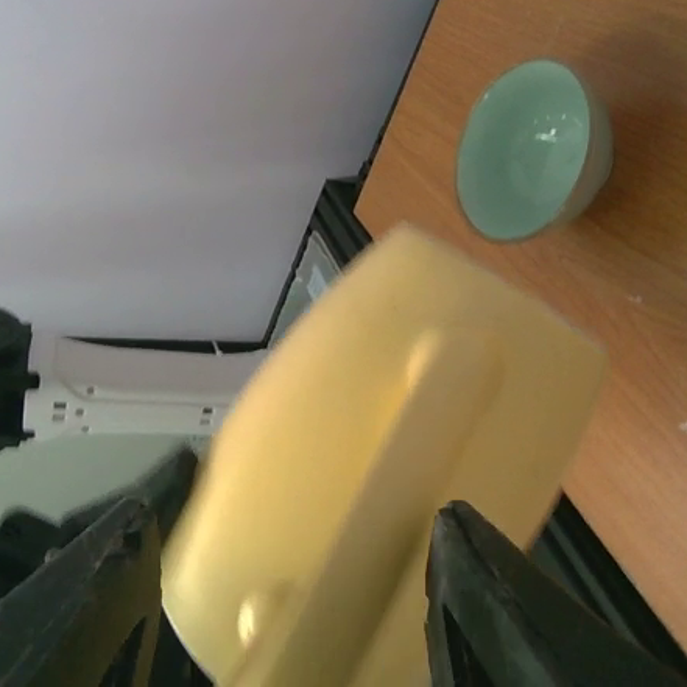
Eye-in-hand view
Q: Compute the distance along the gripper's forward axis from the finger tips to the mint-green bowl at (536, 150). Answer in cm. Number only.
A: 35.5
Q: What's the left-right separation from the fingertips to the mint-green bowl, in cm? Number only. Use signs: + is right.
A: 16.8
